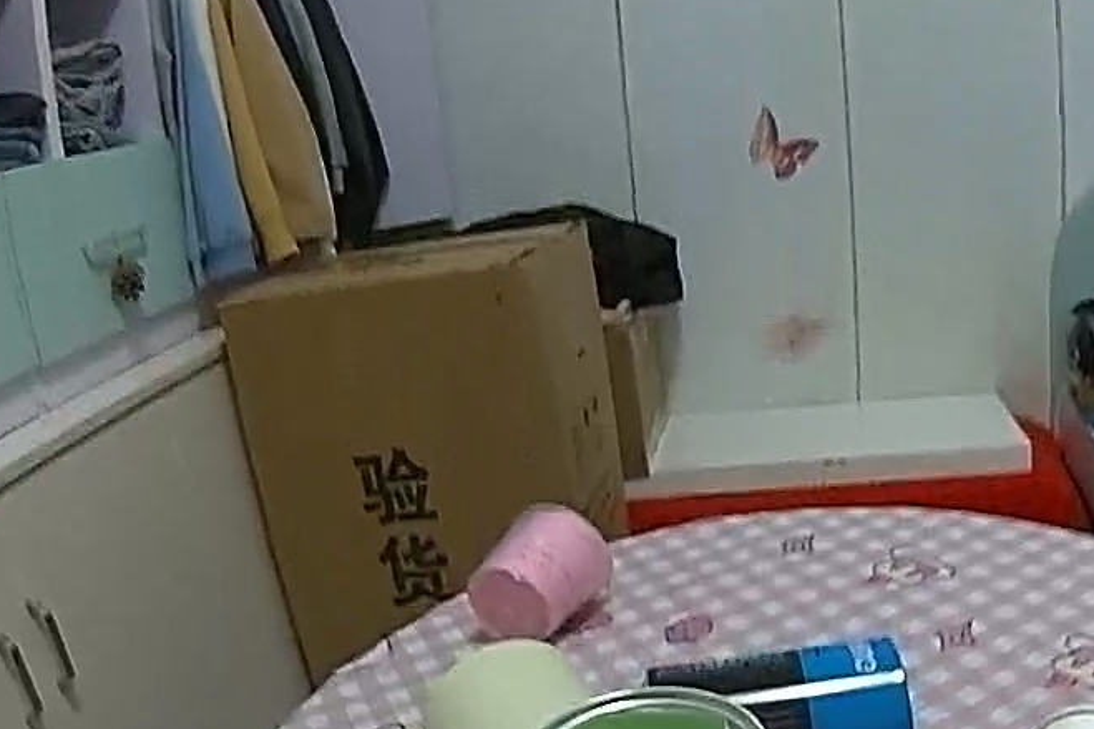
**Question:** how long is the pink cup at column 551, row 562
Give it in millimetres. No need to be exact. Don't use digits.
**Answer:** eighty-eight millimetres

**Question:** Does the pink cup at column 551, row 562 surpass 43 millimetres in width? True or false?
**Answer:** true

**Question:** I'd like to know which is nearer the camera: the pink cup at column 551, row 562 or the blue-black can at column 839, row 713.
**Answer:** the blue-black can

